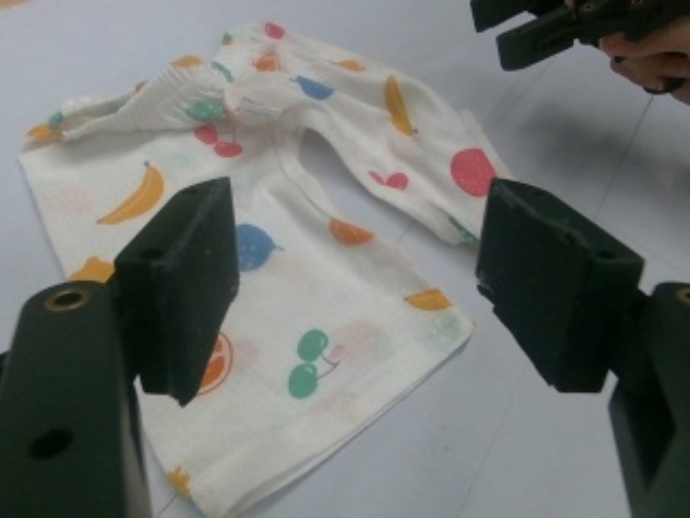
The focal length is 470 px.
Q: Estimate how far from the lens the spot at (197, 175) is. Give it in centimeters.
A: About 25.7 centimeters
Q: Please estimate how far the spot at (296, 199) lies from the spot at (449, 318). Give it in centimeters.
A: About 10.6 centimeters
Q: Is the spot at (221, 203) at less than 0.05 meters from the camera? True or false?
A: False
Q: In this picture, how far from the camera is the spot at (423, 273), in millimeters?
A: About 255 millimeters
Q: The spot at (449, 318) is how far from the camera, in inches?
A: About 9.5 inches
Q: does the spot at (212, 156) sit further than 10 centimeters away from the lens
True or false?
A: True
